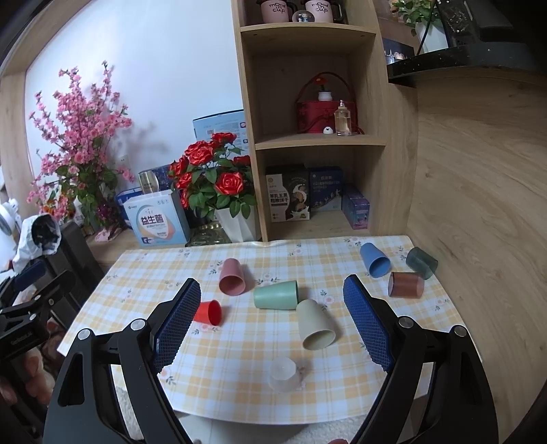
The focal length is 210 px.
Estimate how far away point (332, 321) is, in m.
0.45
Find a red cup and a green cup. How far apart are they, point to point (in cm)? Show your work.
Red cup: pixel (209, 311), depth ≈ 45.0 cm
Green cup: pixel (275, 295), depth ≈ 47.8 cm
Offset in the image plane ≈ 15.9 cm
Depth offset = 47.8 − 45.0 = 2.8 cm
Straight-line distance = √(offset in the image plane² + depth offset²) = √(15.9² + 2.8²) = 16.1 cm
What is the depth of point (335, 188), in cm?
93.3
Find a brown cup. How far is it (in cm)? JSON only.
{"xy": [405, 285], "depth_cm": 44.2}
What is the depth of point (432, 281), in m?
0.48
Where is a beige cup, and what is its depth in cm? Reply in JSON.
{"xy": [315, 329], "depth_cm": 36.9}
